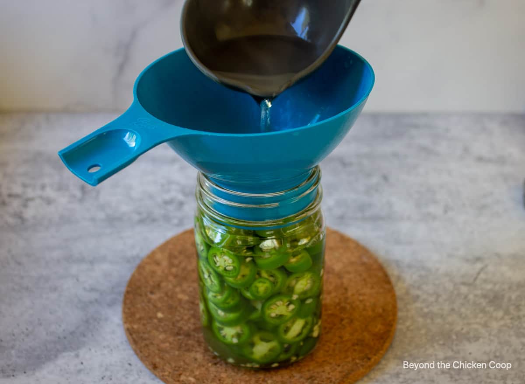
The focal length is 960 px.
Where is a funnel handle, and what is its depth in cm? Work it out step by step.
Pixel: (117, 145)
Edge pixels: (68, 167), (188, 129)
Apparent span = √((188 − 68)² + (167 − 129)²) = 126 px
Real span ≈ 7.3 cm
Distance = focal length × real span ÷ apparent span = 960 × 7.3 ÷ 126 = 55.6 cm
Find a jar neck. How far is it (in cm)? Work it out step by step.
Pixel: (259, 202)
Edge pixels: (198, 204), (320, 200)
Apparent span = √((320 − 198)² + (204 − 200)²) = 122 px
Real span ≈ 8.1 cm
Distance = focal length × real span ÷ apparent span = 960 × 8.1 ÷ 122 = 63.7 cm
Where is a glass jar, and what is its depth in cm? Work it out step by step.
Pixel: (260, 272)
Edge pixels: (259, 195), (262, 366)
Apparent span = √((262 − 259)² + (366 − 195)²) = 171 px
Real span ≈ 11.7 cm
Distance = focal length × real span ÷ apparent span = 960 × 11.7 ÷ 171 = 65.7 cm
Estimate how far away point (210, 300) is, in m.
0.669
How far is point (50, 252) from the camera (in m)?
0.784
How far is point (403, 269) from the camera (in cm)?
76.5
